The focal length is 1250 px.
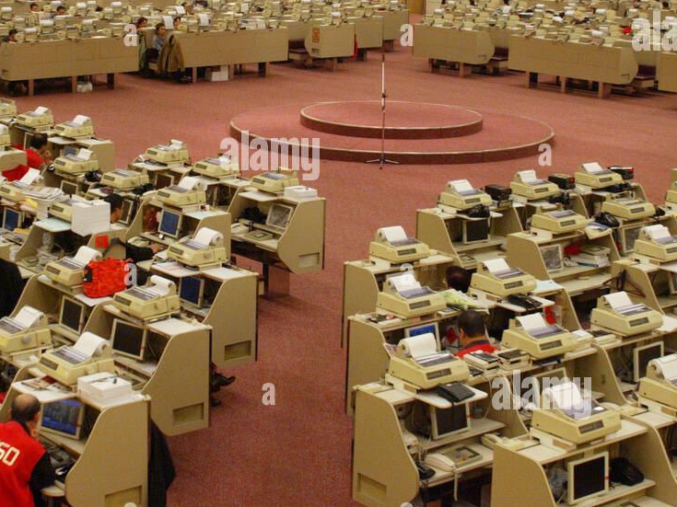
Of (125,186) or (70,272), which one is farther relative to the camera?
(125,186)

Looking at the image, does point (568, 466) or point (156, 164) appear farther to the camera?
point (156, 164)

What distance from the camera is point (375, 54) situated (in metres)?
28.1

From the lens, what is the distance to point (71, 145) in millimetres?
13934

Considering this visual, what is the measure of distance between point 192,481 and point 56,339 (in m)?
1.58

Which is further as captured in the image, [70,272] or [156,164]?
[156,164]

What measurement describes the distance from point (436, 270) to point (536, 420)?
3547 millimetres

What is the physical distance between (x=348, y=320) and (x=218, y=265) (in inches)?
46.2

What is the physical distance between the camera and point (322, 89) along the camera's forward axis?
22.9 metres

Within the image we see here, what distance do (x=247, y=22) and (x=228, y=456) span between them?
17.4 meters

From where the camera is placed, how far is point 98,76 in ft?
77.8

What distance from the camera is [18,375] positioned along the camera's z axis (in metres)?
7.38

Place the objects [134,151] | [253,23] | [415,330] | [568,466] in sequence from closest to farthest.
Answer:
[568,466]
[415,330]
[134,151]
[253,23]

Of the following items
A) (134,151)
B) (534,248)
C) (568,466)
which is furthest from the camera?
(134,151)

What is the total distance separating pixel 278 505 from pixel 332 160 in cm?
981

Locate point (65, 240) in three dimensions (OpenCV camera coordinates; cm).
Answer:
(-229, -11, 1046)

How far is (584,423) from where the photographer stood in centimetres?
658

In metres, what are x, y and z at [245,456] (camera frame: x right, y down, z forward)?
(-0.62, 1.34, 8.32)

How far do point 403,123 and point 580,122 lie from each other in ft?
11.6

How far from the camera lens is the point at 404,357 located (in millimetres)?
7394

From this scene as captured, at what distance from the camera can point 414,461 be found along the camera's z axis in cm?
698

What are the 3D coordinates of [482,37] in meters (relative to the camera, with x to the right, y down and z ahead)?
(2.82, -4.26, 24.70)

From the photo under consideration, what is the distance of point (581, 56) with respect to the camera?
2292 cm
